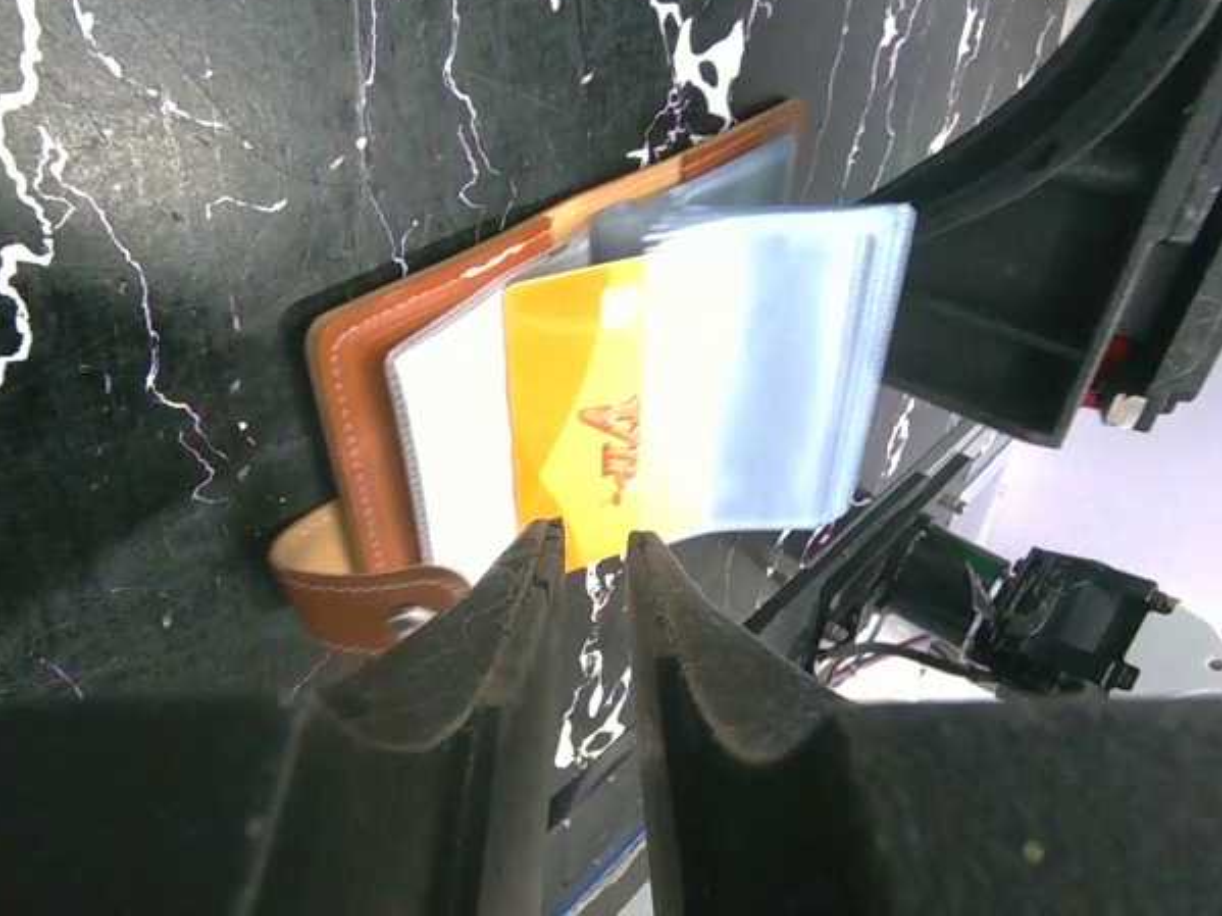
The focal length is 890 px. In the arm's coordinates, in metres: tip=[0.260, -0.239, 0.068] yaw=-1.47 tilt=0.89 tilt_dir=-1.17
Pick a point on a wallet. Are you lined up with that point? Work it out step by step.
Wallet: pixel (358, 578)
Going straight down, the gripper lands at: (420, 437)
Error right in the image ~ -0.024 m
Error up in the image ~ -0.015 m
Image right, in the arm's axes = (cos(yaw), sin(yaw)) = (cos(-1.47), sin(-1.47)) = (0.101, -0.995)
Image up, in the arm's axes = (-sin(yaw), cos(yaw)) = (0.995, 0.101)
Move = error right * image right + error up * image up = -0.024 * (0.101, -0.995) + (-0.015) * (0.995, 0.101) = (-0.017, 0.022) m
Goal = tip + move = (0.260, -0.239) + (-0.017, 0.022) = (0.243, -0.217) m
Length of the move = sqrt((-0.017)**2 + 0.022**2) = 0.028 m
Lined up (within 0.02 m)? 0.028 >= 0.02, so no
